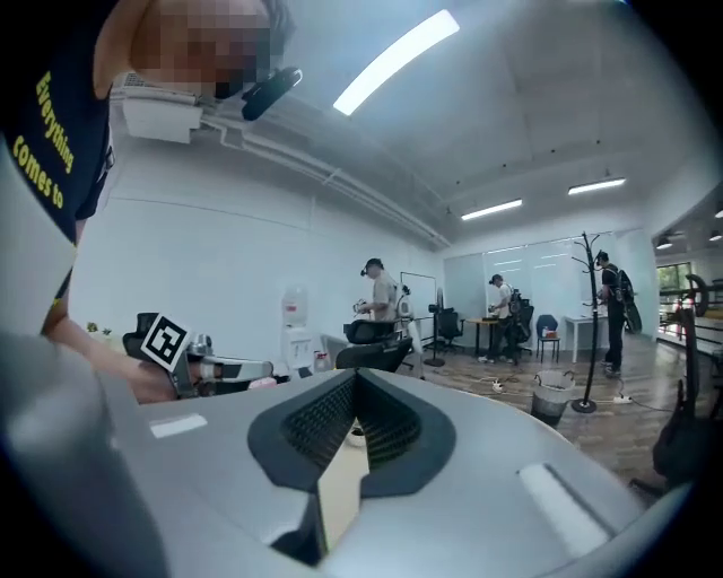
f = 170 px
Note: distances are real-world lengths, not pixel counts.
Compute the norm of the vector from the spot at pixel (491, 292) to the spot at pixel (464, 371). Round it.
About 2.2m.
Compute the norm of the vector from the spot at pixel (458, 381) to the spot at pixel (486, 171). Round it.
About 4.0m.
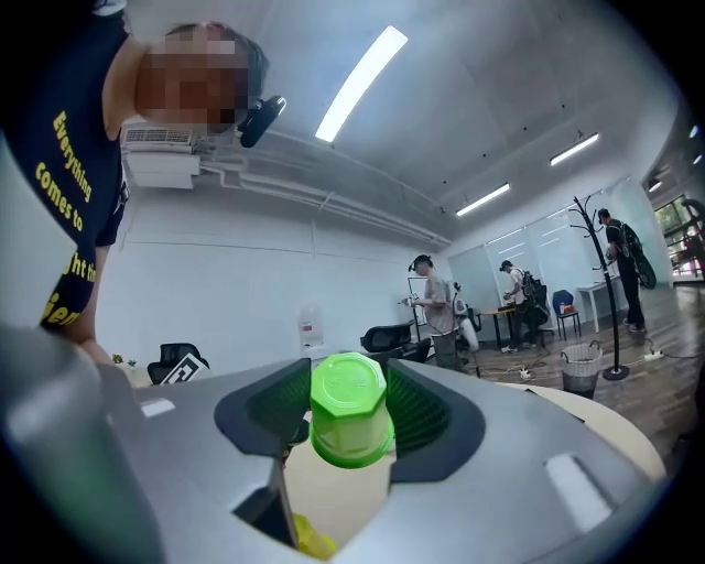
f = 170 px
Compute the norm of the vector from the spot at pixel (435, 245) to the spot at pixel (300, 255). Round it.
About 4.0m.
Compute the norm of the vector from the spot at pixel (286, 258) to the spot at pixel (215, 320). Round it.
About 1.2m.
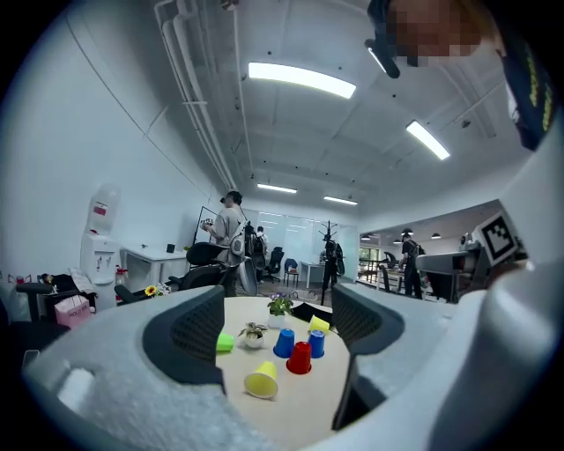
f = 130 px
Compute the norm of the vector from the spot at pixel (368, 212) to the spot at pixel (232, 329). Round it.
About 5.8m.
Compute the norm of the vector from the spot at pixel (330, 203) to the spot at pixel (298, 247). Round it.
About 2.3m.
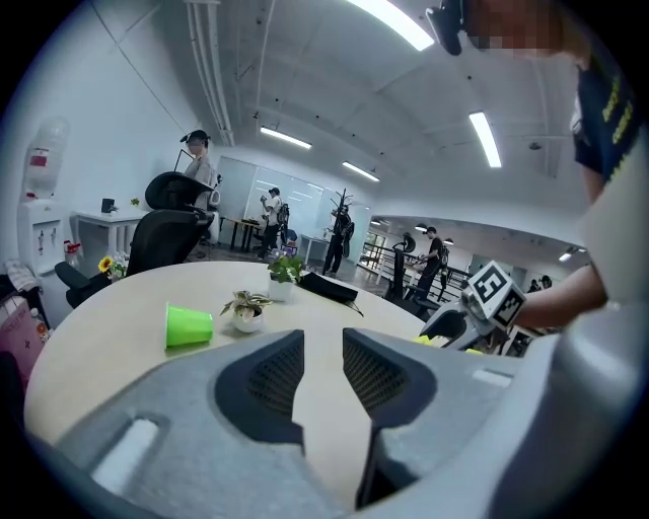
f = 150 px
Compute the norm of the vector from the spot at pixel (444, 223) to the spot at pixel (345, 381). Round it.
About 4.7m.
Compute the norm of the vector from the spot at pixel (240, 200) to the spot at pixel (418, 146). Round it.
About 4.9m.
